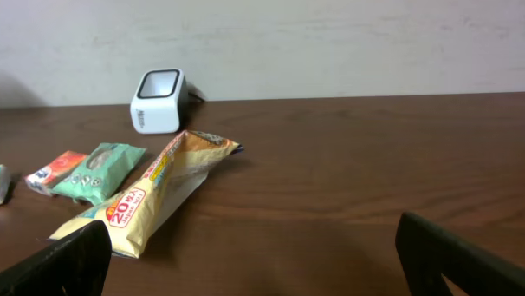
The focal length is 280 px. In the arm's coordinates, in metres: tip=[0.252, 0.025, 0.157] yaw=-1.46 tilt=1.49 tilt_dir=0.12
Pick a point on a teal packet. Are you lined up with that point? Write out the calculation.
Teal packet: at (91, 184)
Spot straight below the gripper: below the image
Gap right in the image ≈ -0.213 m
Gap up in the image ≈ 0.216 m
Image right, in the arm's axes = (cos(yaw), sin(yaw)) = (cos(-1.46), sin(-1.46)) = (0.111, -0.994)
Image up, in the arm's axes = (-sin(yaw), cos(yaw)) = (0.994, 0.111)
Move = gap right × image right + gap up × image up = -0.213 × (0.111, -0.994) + 0.216 × (0.994, 0.111) = (0.191, 0.236) m
Goal = tip + move = (0.252, 0.025) + (0.191, 0.236) = (0.443, 0.261) m
Distance to move = √(0.191² + 0.236²) = 0.304 m
Lined up (within 0.02 m)? 0.304 ≥ 0.02, so no
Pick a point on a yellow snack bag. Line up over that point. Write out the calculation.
Yellow snack bag: at (138, 210)
Spot straight below the gripper: below the image
Gap right in the image ≈ -0.106 m
Gap up in the image ≈ 0.120 m
Image right, in the arm's axes = (cos(yaw), sin(yaw)) = (cos(-1.46), sin(-1.46)) = (0.111, -0.994)
Image up, in the arm's axes = (-sin(yaw), cos(yaw)) = (0.994, 0.111)
Move = gap right × image right + gap up × image up = -0.106 × (0.111, -0.994) + 0.120 × (0.994, 0.111) = (0.108, 0.119) m
Goal = tip + move = (0.252, 0.025) + (0.108, 0.119) = (0.360, 0.144) m
Distance to move = √(0.108² + 0.119²) = 0.161 m
Already lined up (within 0.02 m)? 0.161 ≥ 0.02, so no
